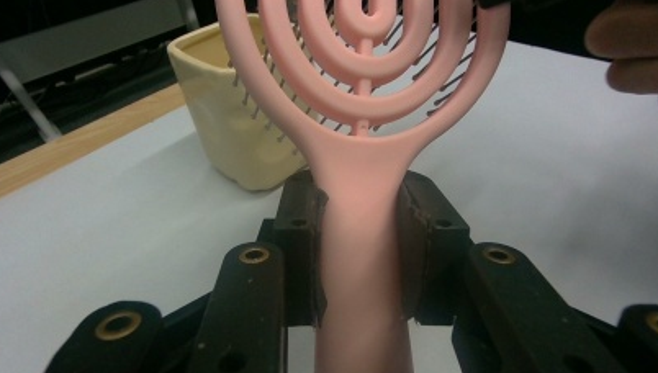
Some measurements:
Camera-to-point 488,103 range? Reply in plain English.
It's roughly 14.7 inches from the lens.
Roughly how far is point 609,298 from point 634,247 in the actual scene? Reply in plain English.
That's roughly 2.0 inches.
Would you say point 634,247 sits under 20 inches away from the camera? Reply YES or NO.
YES
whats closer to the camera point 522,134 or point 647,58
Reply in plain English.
That would be point 647,58.
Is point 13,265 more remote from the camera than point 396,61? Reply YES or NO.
YES
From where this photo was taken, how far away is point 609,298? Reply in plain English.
Estimated at 8.5 inches.
